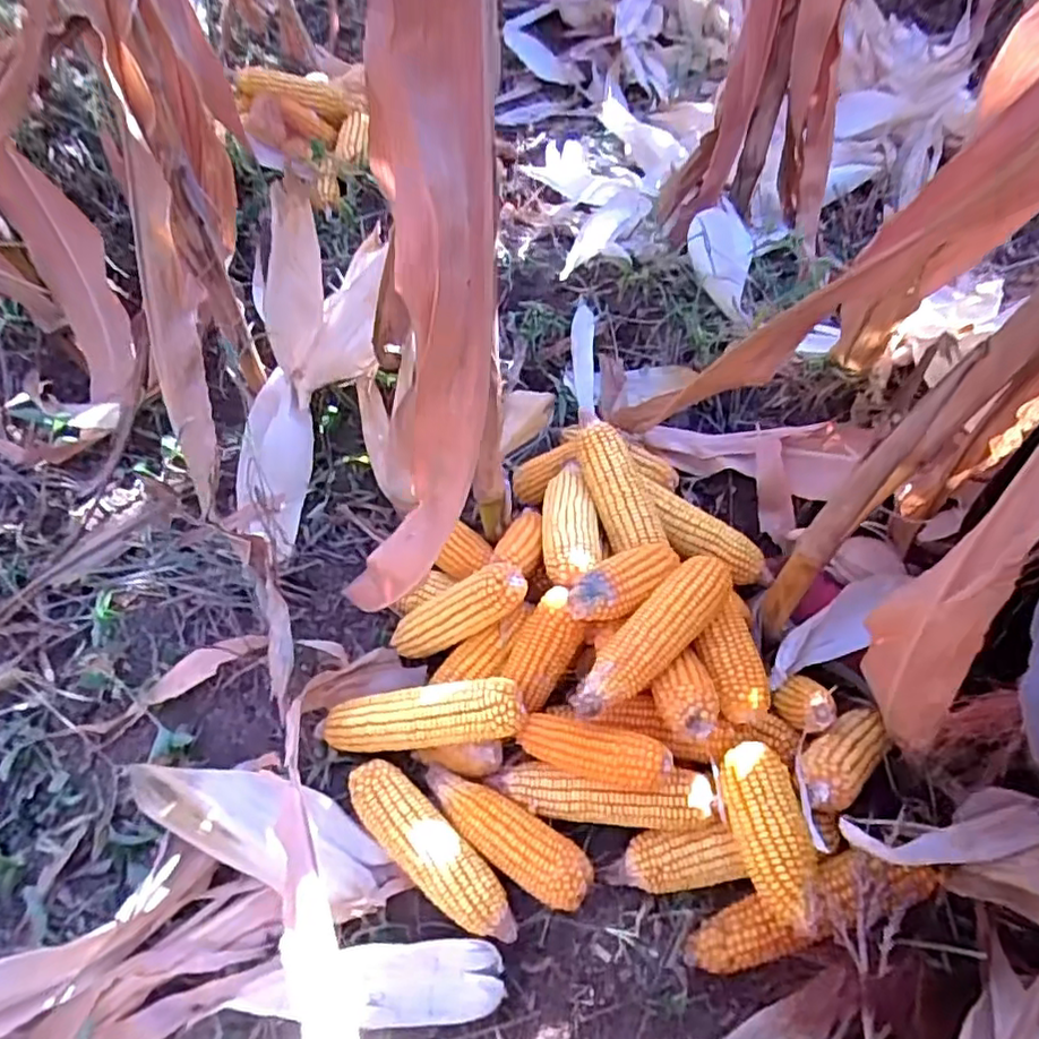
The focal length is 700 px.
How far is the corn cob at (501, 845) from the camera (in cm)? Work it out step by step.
Edges: (425, 776), (588, 891)
Real size ≈ 16.3 cm
Size in pixels = √((588 - 425)² + (891 - 776)²) = 199 px
Depth = focal length × real size / size in pixels = 700 × 16.3 / 199 = 57.3 cm
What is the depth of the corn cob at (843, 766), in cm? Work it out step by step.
Edges: (882, 721), (807, 796)
Real size ≈ 9.0 cm
Size in pixels = √((882 - 807)² + (796 - 721)²) = 106 px
Depth = focal length × real size / size in pixels = 700 × 9.0 / 106 = 59.4 cm
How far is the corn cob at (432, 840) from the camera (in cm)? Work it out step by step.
Edges: (354, 768), (511, 941)
Real size ≈ 18.6 cm
Size in pixels = √((511 - 354)² + (941 - 768)²) = 234 px
Depth = focal length × real size / size in pixels = 700 × 18.6 / 234 = 55.6 cm
